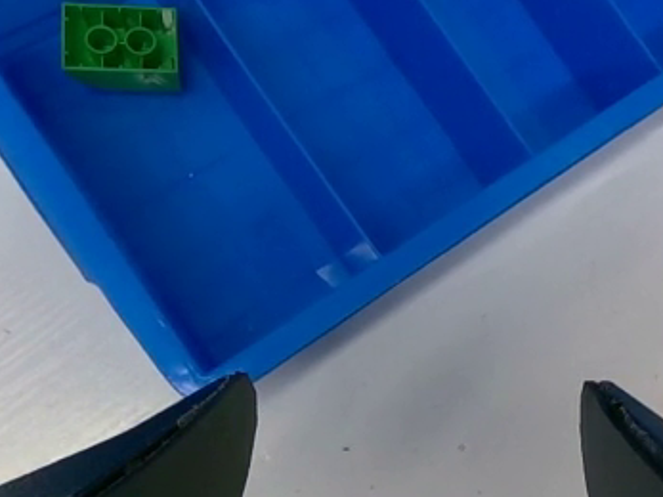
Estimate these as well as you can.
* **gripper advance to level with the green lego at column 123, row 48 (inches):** 8
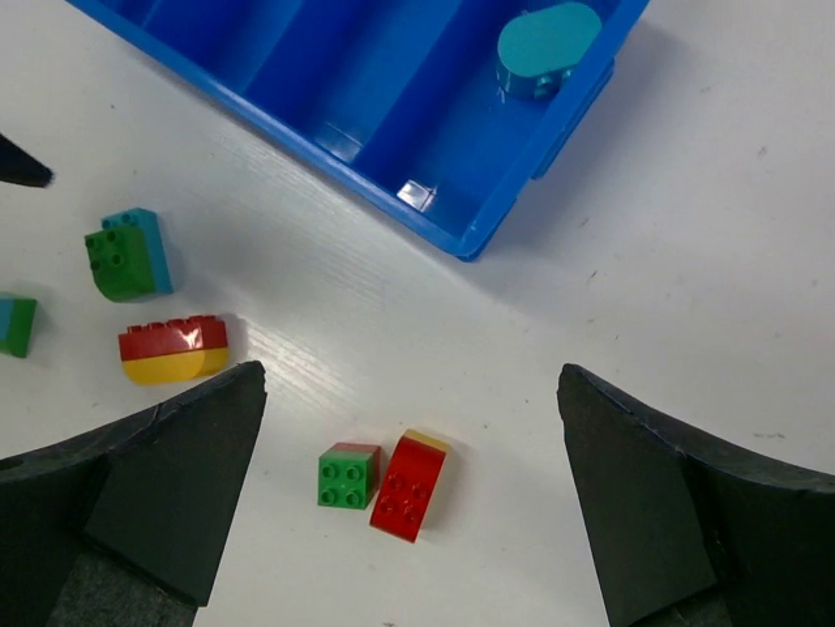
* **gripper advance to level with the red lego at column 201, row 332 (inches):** 5
